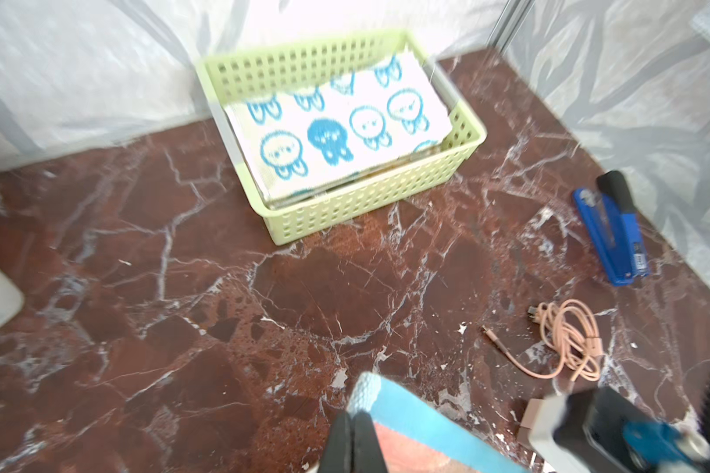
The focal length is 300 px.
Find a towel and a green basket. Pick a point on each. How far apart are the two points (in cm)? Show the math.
Towel: at (322, 132), depth ≈ 36.5 cm
Green basket: at (240, 75), depth ≈ 36.0 cm
Difference across the image ≈ 11.8 cm
Depth difference = 36.5 - 36.0 = 0.5 cm
Distance = sqrt(difference across the image^2 + depth difference^2) = sqrt(11.8^2 + 0.5^2) = 11.8 cm
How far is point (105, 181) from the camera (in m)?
0.348
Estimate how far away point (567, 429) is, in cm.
14.2
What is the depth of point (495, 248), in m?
0.410
